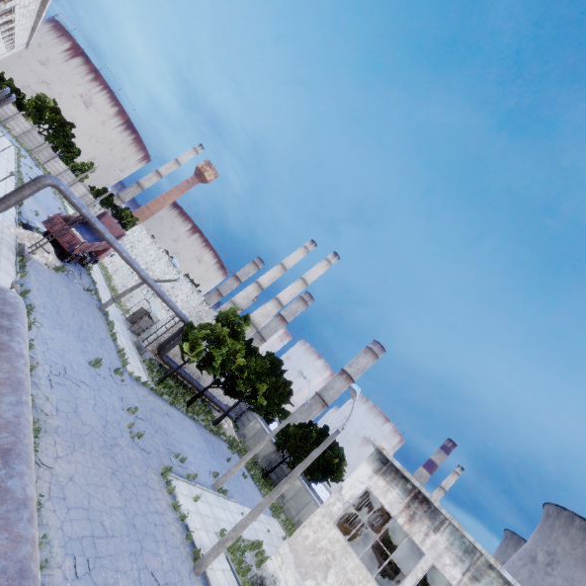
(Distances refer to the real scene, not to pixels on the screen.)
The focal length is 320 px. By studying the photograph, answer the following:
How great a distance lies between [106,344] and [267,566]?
1810cm

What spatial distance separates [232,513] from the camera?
21.4 metres

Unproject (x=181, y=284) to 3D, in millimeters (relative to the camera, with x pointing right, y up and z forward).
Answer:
(-13090, 950, 36745)

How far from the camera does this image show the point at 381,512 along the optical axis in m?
27.5

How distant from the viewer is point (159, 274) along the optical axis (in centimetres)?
3956

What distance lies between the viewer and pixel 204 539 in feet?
51.5

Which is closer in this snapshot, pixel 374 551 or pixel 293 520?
pixel 374 551

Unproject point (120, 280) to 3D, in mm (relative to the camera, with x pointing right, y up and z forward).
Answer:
(-22986, 1605, 41584)

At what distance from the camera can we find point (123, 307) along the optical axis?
122 ft

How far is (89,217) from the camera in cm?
2201

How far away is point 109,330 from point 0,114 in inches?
2466

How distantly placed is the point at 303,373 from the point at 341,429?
396 inches

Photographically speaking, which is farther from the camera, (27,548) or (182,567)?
(182,567)

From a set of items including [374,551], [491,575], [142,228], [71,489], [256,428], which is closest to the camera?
[71,489]

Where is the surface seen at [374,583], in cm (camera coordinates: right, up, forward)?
(378, -1366, 1451)

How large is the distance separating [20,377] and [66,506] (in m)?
9.98

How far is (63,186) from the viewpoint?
20545 millimetres

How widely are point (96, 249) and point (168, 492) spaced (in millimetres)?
25080

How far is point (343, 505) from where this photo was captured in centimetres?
1688

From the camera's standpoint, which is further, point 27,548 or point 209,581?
point 209,581

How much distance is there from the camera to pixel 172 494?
53.0 feet

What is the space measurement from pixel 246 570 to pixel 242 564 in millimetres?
437

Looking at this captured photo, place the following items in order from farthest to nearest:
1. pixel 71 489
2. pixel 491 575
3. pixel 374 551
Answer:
pixel 374 551 > pixel 491 575 > pixel 71 489
